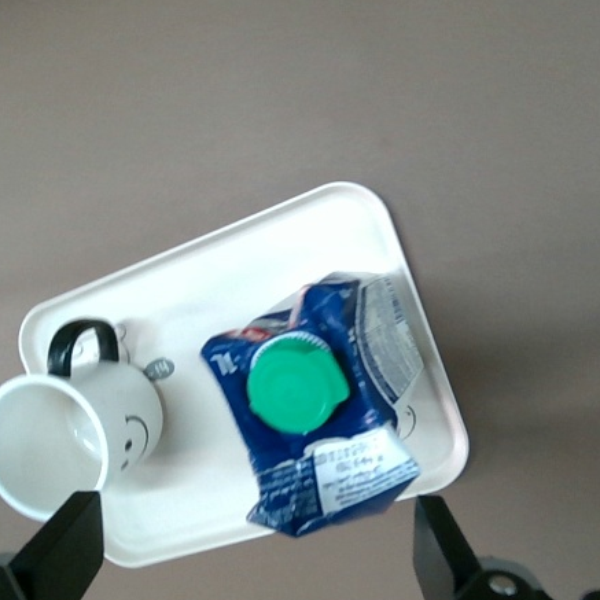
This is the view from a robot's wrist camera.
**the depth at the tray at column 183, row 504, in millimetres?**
414 millimetres.

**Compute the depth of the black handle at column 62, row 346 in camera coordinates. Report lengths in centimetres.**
Close to 34.2 centimetres.

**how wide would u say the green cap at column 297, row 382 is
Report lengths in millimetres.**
Around 33 millimetres across.

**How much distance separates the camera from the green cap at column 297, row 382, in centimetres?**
I'd estimate 17.7 centimetres.

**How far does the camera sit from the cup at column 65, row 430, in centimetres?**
It's 40.3 centimetres away.

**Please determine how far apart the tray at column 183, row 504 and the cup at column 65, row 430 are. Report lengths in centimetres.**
My estimate is 10.7 centimetres.

